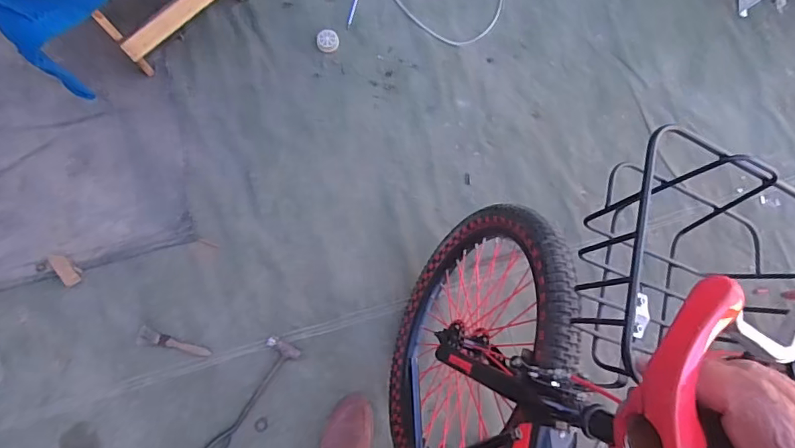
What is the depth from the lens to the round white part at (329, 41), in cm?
113.6
